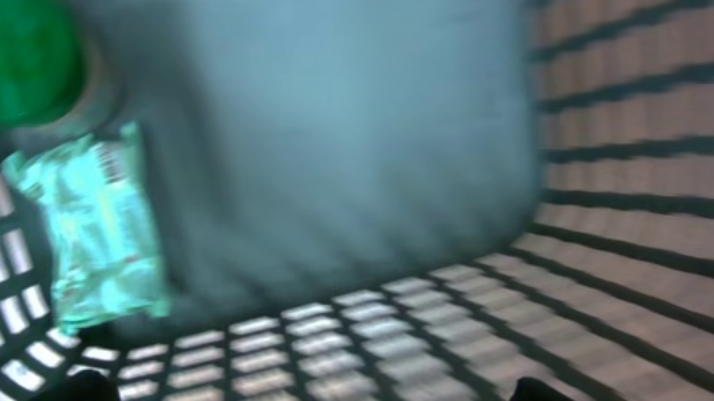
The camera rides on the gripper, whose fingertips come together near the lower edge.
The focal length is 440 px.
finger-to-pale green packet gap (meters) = 0.219
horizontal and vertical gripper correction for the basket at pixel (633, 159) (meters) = right 0.184; up 0.006
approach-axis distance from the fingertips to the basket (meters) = 0.172
